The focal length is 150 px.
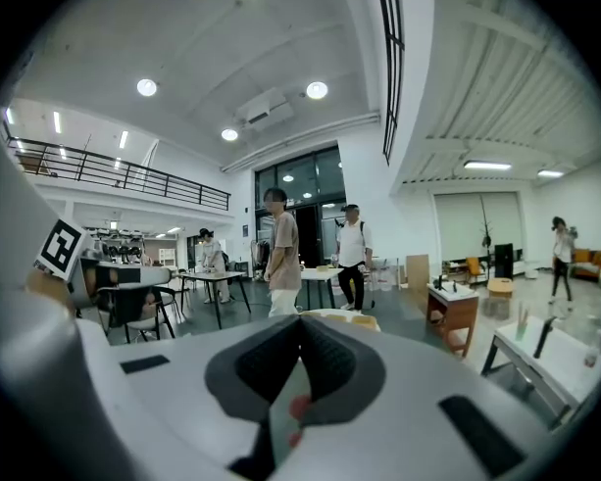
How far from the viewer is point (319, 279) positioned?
1.537 meters

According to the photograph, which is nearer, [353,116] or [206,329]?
[206,329]

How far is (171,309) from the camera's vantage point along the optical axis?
225.7 centimetres

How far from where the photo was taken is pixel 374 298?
2.619 m

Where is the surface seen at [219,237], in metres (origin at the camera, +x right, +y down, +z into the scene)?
(-3.445, -0.126, 5.830)

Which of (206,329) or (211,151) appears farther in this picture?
(211,151)

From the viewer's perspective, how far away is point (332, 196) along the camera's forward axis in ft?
14.257

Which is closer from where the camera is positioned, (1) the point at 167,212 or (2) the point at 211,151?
(1) the point at 167,212

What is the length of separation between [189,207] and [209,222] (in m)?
1.115

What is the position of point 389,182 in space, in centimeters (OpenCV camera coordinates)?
(215.2, -140.4, 312.4)

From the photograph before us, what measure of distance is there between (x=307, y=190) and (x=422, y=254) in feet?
12.732

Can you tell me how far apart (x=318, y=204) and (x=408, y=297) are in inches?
137.26

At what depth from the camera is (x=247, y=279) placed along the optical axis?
5155 millimetres

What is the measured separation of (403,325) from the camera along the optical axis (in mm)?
1511

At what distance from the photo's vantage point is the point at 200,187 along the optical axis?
4.559m

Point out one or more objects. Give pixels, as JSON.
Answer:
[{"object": "railed mezzanine", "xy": [116, 174]}]

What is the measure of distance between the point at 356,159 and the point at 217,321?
16.656 ft

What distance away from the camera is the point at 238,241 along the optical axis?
539.2 centimetres
